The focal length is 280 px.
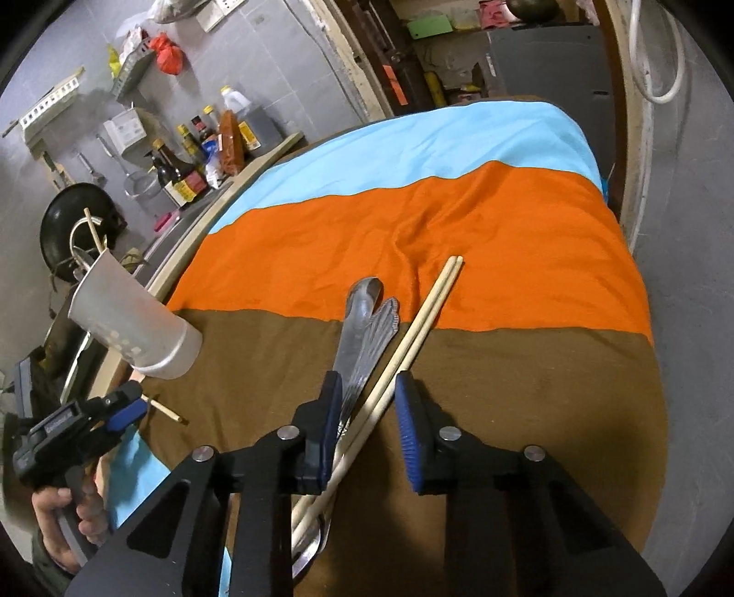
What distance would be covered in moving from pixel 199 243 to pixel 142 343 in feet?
1.112

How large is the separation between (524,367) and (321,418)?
0.090m

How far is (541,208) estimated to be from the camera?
0.164 m

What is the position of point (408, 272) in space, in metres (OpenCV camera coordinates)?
(0.027, -0.022, 0.175)

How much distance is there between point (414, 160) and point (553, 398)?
0.249 meters

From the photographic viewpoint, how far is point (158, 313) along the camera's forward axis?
0.680 feet

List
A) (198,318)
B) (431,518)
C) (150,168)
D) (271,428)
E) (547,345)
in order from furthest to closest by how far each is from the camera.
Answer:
(150,168) > (198,318) > (271,428) > (547,345) > (431,518)

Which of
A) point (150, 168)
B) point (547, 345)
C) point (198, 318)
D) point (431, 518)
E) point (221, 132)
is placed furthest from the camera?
point (150, 168)

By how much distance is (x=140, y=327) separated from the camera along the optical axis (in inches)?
7.40

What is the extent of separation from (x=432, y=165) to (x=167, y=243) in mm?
734

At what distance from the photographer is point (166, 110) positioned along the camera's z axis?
0.666m

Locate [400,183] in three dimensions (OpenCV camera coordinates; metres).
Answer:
(0.034, -0.118, 0.251)

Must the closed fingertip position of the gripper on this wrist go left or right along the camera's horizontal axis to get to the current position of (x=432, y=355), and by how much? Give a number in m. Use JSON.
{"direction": "right", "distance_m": 0.032}

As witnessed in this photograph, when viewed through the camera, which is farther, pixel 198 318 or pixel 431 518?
pixel 198 318

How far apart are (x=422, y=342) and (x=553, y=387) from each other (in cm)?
7.0

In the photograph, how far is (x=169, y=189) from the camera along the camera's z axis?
724 mm

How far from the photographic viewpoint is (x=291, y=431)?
0.261 ft

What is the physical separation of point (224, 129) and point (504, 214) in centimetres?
79.2

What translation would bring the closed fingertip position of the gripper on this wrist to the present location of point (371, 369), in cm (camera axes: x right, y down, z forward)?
(0.2, -0.5, 1.2)

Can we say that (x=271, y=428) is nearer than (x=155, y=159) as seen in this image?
Yes

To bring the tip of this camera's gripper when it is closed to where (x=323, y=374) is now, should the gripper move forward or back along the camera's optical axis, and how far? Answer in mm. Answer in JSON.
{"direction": "forward", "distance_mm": 24}

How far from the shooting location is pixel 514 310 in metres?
0.132

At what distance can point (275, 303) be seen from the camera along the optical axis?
215 mm

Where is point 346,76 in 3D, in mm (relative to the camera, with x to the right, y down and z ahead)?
(-45, -580, 537)

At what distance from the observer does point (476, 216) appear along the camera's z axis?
18.5 cm

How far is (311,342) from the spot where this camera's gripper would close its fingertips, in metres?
0.057

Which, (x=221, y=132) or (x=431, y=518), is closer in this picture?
(x=431, y=518)
